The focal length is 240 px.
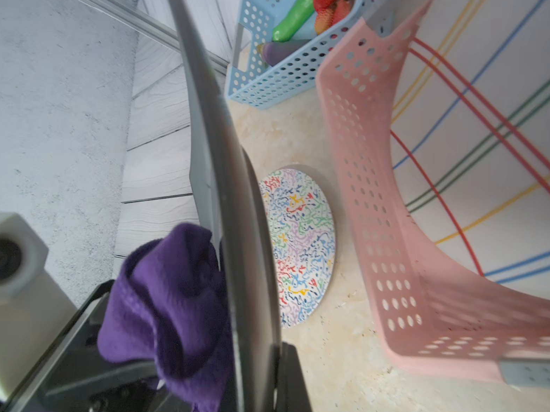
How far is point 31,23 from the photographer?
1.444ft

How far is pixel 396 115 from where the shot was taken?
0.27 m

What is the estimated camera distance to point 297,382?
0.07 meters

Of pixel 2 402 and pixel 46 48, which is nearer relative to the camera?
pixel 2 402

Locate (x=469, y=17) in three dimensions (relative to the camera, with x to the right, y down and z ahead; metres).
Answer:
(0.140, -0.128, 0.195)

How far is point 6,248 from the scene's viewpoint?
93 mm

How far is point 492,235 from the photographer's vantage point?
18.9 centimetres

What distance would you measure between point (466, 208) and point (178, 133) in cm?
62.7

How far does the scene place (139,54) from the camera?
0.57 metres

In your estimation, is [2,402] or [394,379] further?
[394,379]

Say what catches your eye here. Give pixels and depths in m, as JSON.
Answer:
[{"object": "pink rack", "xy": [373, 214], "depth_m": 0.244}, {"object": "cloth", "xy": [165, 294], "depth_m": 0.082}, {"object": "speckled plate", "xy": [300, 243], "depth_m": 0.366}]

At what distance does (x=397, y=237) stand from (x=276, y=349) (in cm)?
21.0

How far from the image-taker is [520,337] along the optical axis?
174mm

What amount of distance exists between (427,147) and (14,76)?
0.70 metres

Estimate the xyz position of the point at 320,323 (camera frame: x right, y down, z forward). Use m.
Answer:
(0.060, 0.151, 0.323)

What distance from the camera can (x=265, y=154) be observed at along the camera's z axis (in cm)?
47.2

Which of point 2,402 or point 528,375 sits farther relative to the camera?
point 528,375

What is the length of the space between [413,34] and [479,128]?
0.13 meters
